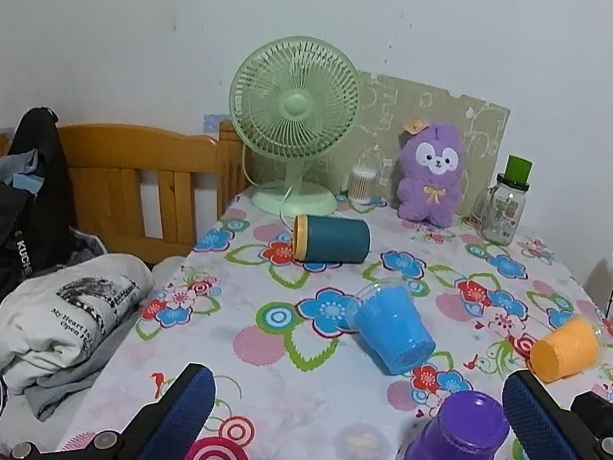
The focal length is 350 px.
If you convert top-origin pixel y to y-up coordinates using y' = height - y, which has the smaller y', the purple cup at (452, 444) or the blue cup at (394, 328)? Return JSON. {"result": "the purple cup"}
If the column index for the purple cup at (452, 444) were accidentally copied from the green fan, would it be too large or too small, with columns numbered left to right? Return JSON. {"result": "too small"}
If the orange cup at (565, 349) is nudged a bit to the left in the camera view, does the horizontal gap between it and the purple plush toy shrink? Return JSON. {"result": "yes"}
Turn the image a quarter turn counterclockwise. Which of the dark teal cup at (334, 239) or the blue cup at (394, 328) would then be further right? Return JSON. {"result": "the blue cup"}
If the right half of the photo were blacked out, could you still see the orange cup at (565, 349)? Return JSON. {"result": "no"}
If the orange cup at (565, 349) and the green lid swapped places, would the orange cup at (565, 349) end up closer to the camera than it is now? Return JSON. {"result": "no"}
